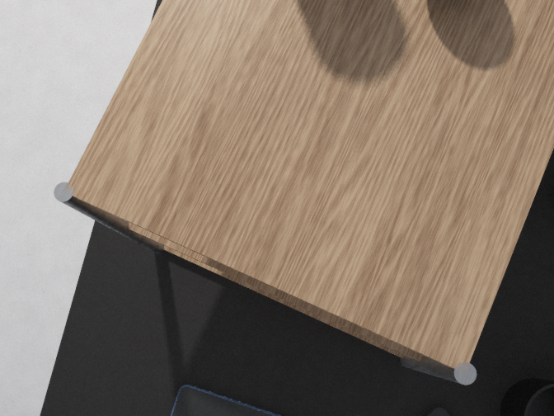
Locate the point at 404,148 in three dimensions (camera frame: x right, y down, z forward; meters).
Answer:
(0.093, -0.044, 0.478)

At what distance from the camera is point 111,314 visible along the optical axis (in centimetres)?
77.3

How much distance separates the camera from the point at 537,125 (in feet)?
1.56

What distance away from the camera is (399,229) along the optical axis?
0.47m

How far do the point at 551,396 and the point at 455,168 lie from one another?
0.38m

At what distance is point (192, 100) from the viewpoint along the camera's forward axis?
1.629 feet

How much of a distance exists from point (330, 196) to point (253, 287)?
306 millimetres

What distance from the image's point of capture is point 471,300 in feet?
1.49

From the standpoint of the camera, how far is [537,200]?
76.8 cm

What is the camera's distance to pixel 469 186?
1.541 ft

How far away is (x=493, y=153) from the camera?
1.553 feet

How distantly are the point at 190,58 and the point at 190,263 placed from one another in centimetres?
33.2

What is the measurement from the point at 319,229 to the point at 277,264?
3.9 cm

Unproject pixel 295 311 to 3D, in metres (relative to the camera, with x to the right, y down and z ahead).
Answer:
(0.021, 0.120, 0.760)

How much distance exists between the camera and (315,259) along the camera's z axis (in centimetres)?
46.6

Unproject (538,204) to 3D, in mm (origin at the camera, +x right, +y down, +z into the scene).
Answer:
(306, -4, 767)
